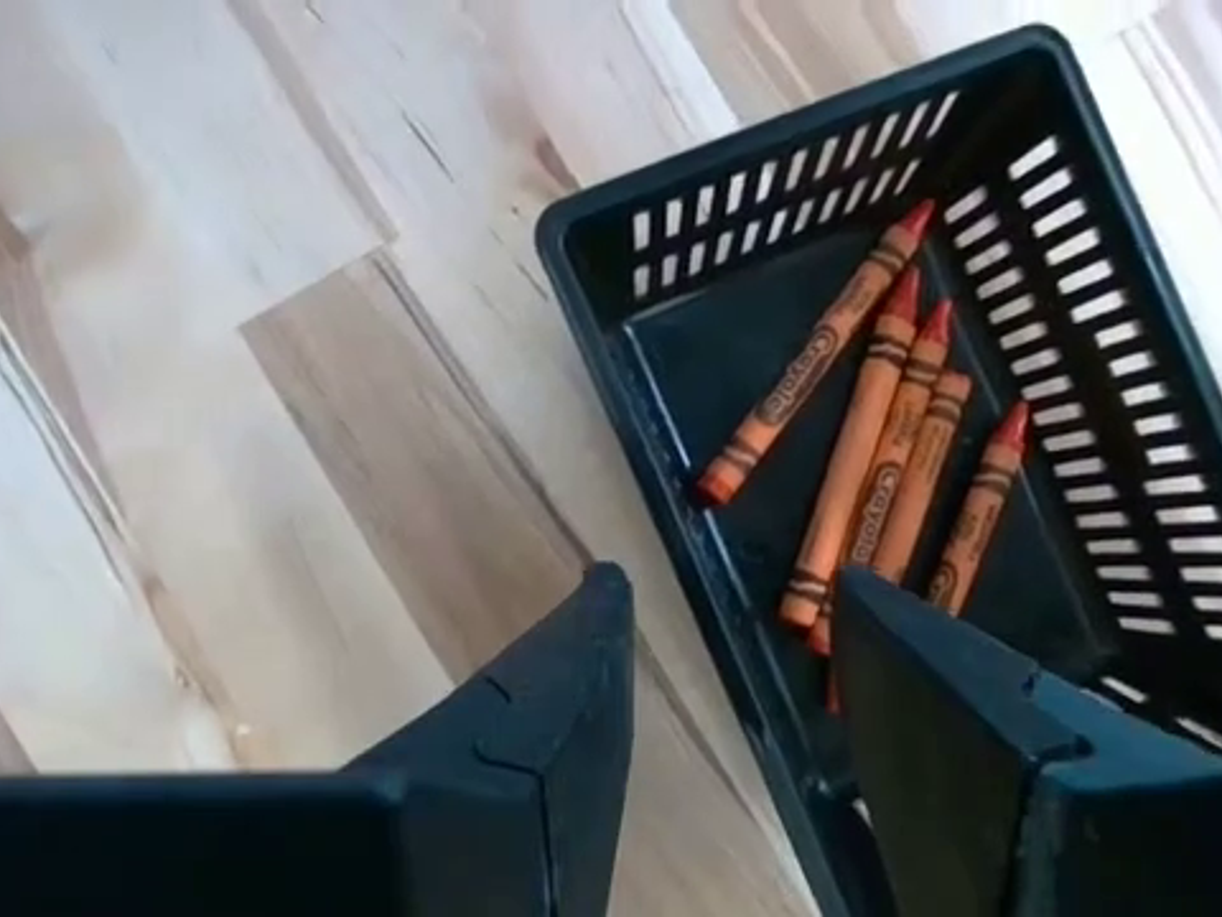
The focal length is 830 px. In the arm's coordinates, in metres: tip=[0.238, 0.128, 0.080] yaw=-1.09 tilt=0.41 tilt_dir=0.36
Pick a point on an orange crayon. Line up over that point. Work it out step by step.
Orange crayon: at (897, 322)
Spot straight below the gripper: (714, 573)
Gap right in the picture ~ 0.050 m
Gap up in the picture ~ 0.056 m
Picture right, in the arm's axes = (cos(yaw), sin(yaw)) = (cos(-1.09), sin(-1.09)) = (0.462, -0.887)
Picture up, in the arm's axes = (-sin(yaw), cos(yaw)) = (0.887, 0.462)
Move = gap right * picture right + gap up * picture up = 0.050 * (0.462, -0.887) + 0.056 * (0.887, 0.462) = (0.073, -0.018) m
New position = tip + move = (0.238, 0.128) + (0.073, -0.018) = (0.311, 0.110) m
Length of the move = sqrt(0.073**2 + (-0.018)**2) = 0.075 m
Lined up already (within 0.02 m)? 0.075 >= 0.02, so no
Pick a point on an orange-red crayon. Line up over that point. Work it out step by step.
Orange-red crayon: at (772, 411)
Spot straight below the gripper: (714, 573)
Gap right in the picture ~ 0.019 m
Gap up in the picture ~ 0.034 m
Picture right, in the arm's axes = (cos(yaw), sin(yaw)) = (cos(-1.09), sin(-1.09)) = (0.462, -0.887)
Picture up, in the arm's axes = (-sin(yaw), cos(yaw)) = (0.887, 0.462)
Move = gap right * picture right + gap up * picture up = 0.019 * (0.462, -0.887) + 0.034 * (0.887, 0.462) = (0.039, -0.001) m
New position = tip + move = (0.238, 0.128) + (0.039, -0.001) = (0.277, 0.127) m
Length of the move = sqrt(0.039**2 + (-0.001)**2) = 0.039 m
Lined up already (within 0.02 m)? 0.039 >= 0.02, so no
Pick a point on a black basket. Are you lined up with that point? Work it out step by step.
Black basket: at (1141, 589)
Spot straight below the gripper: (714, 573)
Gap right in the picture ~ 0.105 m
Gap up in the picture ~ -0.009 m
Picture right, in the arm's axes = (cos(yaw), sin(yaw)) = (cos(-1.09), sin(-1.09)) = (0.462, -0.887)
Picture up, in the arm's axes = (-sin(yaw), cos(yaw)) = (0.887, 0.462)
Move = gap right * picture right + gap up * picture up = 0.105 * (0.462, -0.887) + (-0.009) * (0.887, 0.462) = (0.041, -0.097) m
New position = tip + move = (0.238, 0.128) + (0.041, -0.097) = (0.279, 0.031) m
Length of the move = sqrt(0.041**2 + (-0.097)**2) = 0.105 m
Lined up (within 0.02 m)? 0.105 >= 0.02, so no
